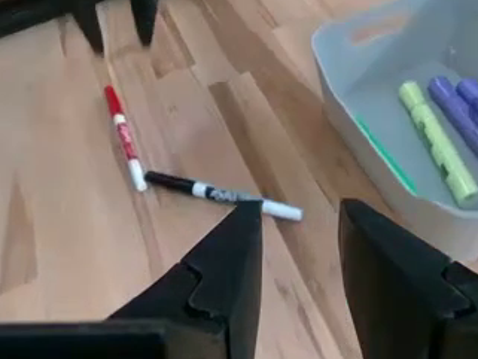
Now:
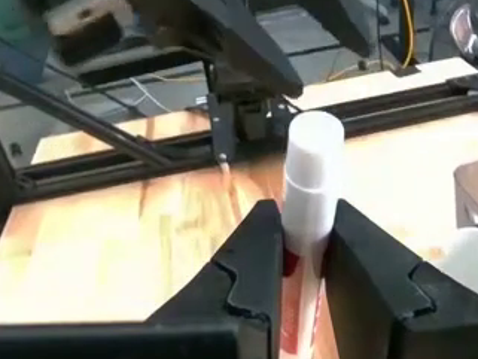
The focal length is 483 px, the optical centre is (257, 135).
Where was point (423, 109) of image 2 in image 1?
out of view
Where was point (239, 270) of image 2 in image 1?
on the gripper
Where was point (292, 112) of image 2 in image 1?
out of view
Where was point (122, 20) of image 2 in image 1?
out of view
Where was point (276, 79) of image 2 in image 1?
moved
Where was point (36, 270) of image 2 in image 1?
out of view
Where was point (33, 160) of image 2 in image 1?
out of view
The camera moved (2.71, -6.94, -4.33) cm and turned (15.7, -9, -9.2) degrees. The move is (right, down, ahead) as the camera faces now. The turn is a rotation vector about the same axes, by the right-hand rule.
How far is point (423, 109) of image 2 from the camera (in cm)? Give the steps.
Same point in image 1: out of view, so can't triangulate
Estimated depth ~ 73.2 cm
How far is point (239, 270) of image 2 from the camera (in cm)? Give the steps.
Same point in image 1: it moves with the camera, so can't triangulate
Estimated depth ~ 7.1 cm
